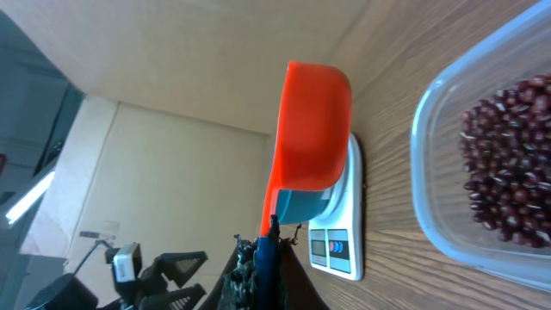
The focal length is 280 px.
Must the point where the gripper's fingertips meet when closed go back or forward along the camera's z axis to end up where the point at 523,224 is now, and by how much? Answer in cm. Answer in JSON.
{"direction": "forward", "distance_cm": 5.9}

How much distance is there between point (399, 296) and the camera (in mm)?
281

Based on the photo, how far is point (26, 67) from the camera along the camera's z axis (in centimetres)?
281.7

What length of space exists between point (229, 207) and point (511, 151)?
1.09 meters

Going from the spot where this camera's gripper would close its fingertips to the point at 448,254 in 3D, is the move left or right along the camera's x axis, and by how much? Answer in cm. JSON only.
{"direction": "right", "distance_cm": 9.4}

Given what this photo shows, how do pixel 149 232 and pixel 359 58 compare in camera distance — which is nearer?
pixel 359 58

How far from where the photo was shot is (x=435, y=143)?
0.18 m

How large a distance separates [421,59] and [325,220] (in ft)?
0.84

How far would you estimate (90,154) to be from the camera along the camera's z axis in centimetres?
109.4

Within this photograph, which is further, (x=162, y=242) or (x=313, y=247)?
(x=162, y=242)

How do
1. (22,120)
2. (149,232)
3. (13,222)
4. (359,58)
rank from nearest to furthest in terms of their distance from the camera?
(359,58), (149,232), (13,222), (22,120)

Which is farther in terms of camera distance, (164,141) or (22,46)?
(22,46)

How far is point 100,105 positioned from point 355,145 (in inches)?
43.83

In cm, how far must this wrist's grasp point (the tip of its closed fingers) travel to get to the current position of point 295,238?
54.8

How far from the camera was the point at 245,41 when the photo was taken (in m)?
0.62

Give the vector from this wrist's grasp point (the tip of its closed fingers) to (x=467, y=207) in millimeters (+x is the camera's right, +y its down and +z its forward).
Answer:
(122, -1, 79)

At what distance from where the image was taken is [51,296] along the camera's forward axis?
365 millimetres

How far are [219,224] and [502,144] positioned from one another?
3.604ft

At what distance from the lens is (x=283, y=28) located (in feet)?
1.85

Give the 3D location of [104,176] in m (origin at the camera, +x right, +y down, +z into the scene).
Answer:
(-0.662, 0.091, 1.090)

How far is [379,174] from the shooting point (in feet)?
1.16

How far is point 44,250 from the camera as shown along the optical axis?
1.02 meters

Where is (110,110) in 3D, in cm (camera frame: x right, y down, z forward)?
(-66.2, -17.5, 113.1)

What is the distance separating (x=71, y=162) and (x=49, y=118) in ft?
7.92

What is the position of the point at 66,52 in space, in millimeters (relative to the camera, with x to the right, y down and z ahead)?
(-579, -285, 776)

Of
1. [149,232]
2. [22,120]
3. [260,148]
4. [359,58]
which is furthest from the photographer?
[22,120]

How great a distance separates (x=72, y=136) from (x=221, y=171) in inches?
23.53
